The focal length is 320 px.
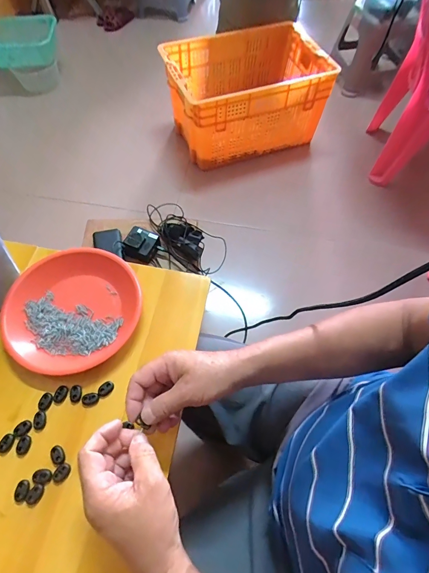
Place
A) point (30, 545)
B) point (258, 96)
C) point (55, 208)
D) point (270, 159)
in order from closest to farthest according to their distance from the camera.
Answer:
point (30, 545)
point (258, 96)
point (55, 208)
point (270, 159)

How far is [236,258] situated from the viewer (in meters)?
1.321

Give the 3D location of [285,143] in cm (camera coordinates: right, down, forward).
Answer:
(32.7, -65.7, 147.1)

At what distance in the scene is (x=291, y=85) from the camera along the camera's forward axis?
1.158 meters

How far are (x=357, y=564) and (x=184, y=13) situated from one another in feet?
9.066

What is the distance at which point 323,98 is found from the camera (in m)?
1.344

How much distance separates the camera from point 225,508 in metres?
0.496

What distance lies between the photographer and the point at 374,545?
0.761 ft

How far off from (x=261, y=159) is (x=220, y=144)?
217mm

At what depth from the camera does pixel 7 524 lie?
1.197ft

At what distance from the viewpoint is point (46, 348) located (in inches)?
17.93

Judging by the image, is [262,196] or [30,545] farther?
[262,196]

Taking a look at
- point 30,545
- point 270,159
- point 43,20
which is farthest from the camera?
point 43,20

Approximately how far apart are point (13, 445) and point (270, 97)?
1.221 meters

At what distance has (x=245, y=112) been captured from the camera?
46.54 inches

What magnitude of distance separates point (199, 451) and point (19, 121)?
204.6 cm

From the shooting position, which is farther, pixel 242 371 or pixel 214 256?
pixel 214 256

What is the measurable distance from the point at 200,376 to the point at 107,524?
0.494 feet

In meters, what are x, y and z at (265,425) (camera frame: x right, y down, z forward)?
(0.080, 0.216, 0.497)

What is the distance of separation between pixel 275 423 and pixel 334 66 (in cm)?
133.5

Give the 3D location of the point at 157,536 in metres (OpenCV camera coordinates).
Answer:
(-0.049, 0.215, 0.275)

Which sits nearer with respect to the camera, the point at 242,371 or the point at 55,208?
the point at 242,371

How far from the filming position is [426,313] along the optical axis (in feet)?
1.176
